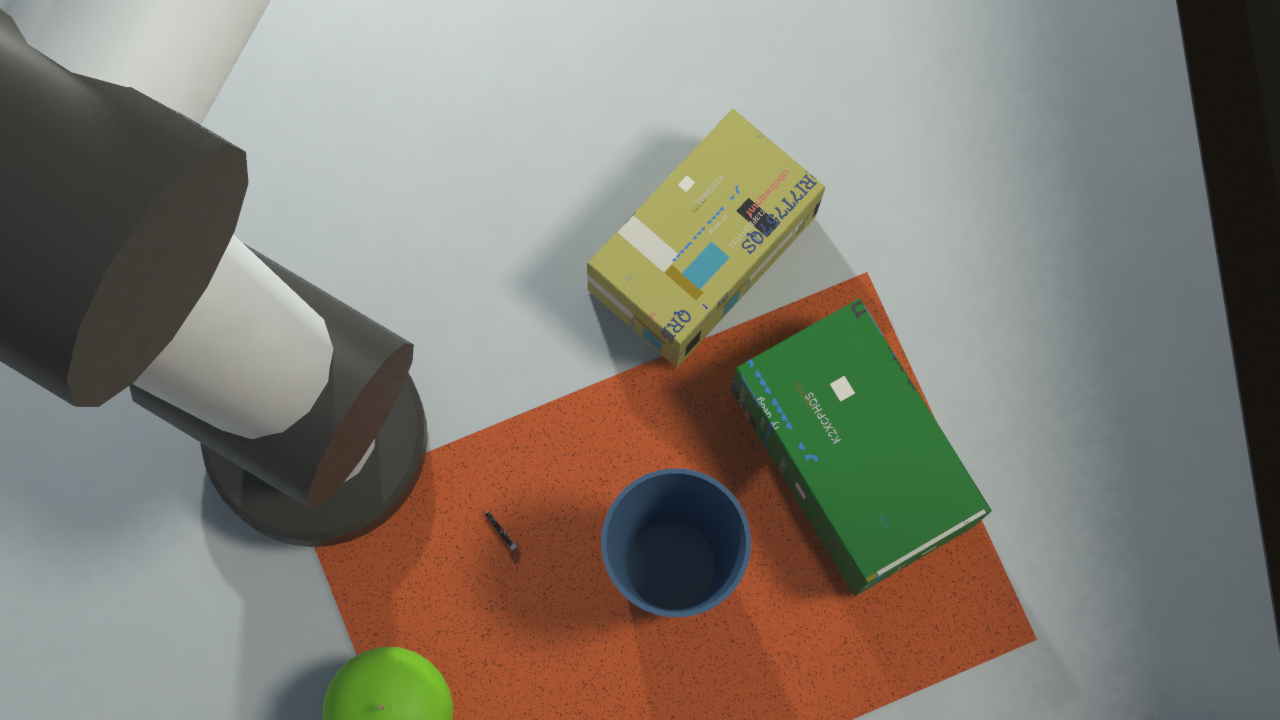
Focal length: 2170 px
Prompt: What's the distance to the bolt seen at [502, 532] from the camera position?
Response: 1.35 meters

Prompt: What's the distance to the cup seen at [676, 542] from the camera position?
Response: 1.35 meters

Prompt: What's the distance to the point at [756, 148] from the camera position?
Response: 1.35 meters

Prompt: What's the distance to the box seen at [858, 446] from the camera position?
Response: 1.31 meters

Prompt: What's the distance to the point at [648, 259] from the camera position?
Response: 1.33 meters

Prompt: What's the distance to the point at [345, 534] from the camera position?
Response: 1.32 meters

Prompt: Depth comparison between the point at [20, 239] and the point at [863, 451]: which is farther?
Response: the point at [863, 451]

Prompt: Find the depth of the point at [1106, 708].
Response: 1.34 meters

